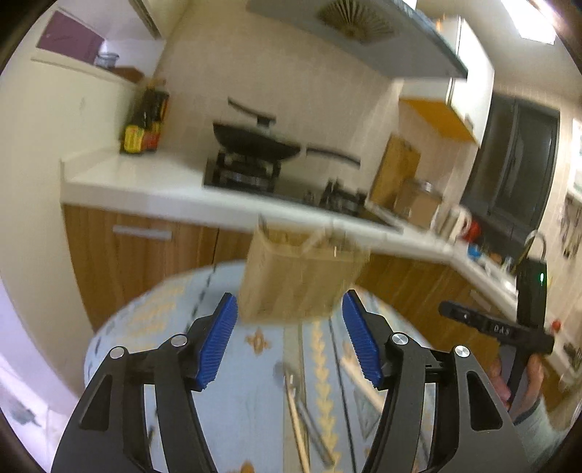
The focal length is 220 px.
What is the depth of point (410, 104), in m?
1.023
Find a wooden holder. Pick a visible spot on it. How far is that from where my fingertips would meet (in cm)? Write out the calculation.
Where the fingertips would meet: pixel (290, 299), depth ~ 13.1 cm
Wooden holder: pixel (302, 280), depth ~ 31.4 cm
Forward = object depth - fingertip depth = 31.4 - 13.1 = 18.3 cm
Right of the fingertips ~ 1.7 cm
Down from the fingertips ~ 2.1 cm
Distance = sqrt(forward**2 + right**2 + down**2) = sqrt(18.3**2 + 1.7**2 + 2.1**2) = 18.5 cm
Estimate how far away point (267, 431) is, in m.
0.186
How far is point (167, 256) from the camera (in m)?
0.459
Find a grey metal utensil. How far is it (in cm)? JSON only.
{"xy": [313, 426], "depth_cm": 20.6}
